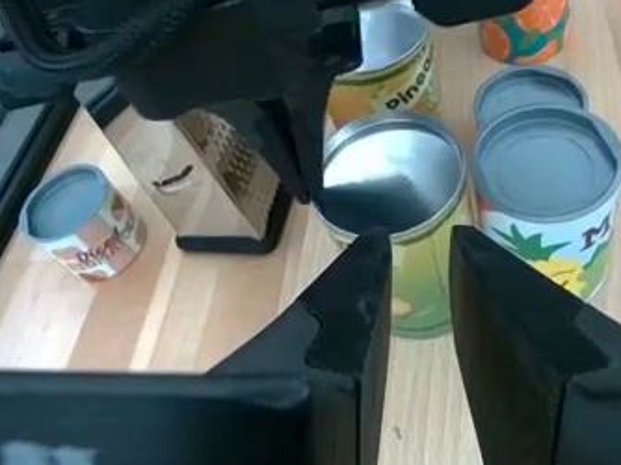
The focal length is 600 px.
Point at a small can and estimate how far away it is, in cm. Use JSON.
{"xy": [80, 220], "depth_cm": 40.6}
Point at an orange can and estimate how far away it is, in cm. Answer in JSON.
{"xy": [523, 38], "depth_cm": 39.8}
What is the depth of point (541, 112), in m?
0.279
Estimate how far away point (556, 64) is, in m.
0.408
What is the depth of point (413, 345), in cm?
30.5
